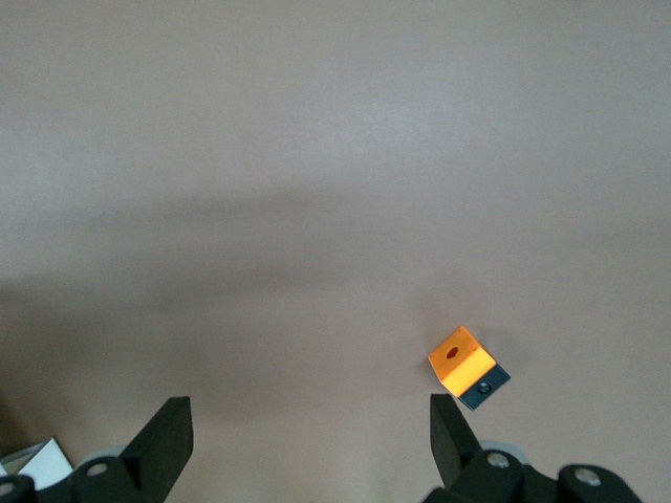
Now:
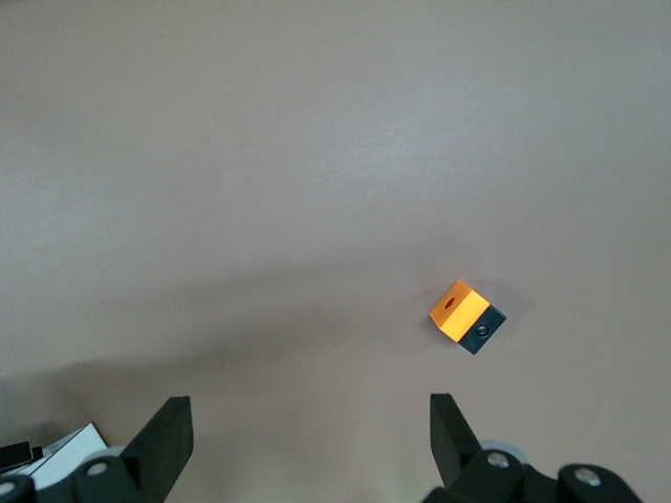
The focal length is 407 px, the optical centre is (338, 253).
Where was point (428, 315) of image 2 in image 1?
[426, 359]
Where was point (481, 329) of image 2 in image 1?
[483, 386]
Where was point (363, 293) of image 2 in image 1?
[361, 330]
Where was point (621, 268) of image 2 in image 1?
[626, 329]
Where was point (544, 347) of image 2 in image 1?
[538, 398]
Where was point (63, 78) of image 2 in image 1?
[36, 54]
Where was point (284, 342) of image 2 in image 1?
[272, 372]
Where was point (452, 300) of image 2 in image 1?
[455, 350]
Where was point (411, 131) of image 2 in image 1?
[435, 165]
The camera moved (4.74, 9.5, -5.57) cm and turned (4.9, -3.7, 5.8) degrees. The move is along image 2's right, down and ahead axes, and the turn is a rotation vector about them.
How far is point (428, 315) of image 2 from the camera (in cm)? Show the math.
In image 1: (426, 359)
Lens distortion: small
Corrected for the turn = (426, 359) rotated by (-4.9, 3.7, -5.8) degrees = (469, 388)
Parallax in y = 388 - 315 = 73 px
Pixels from centre = 388 - 253 = 135 px
Depth = (focal length × move down - pixels from centre × move ahead) / parallax = (407 × 9.5 - 135 × (-5.57)) / 73 = (3866.5 - (-751.95)) / 73 = 4618.45 / 73 = 63.3 cm
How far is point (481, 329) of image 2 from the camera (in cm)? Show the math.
In image 1: (483, 386)
Lens distortion: small
Corrected for the turn = (483, 386) rotated by (-4.9, 3.7, -5.8) degrees = (534, 412)
Parallax in y = 412 - 329 = 83 px
Pixels from centre = 412 - 253 = 159 px
Depth = (focal length × move down - pixels from centre × move ahead) / parallax = (407 × 9.5 - 159 × (-5.57)) / 83 = (3866.5 - (-885.63)) / 83 = 4752.13 / 83 = 57.3 cm
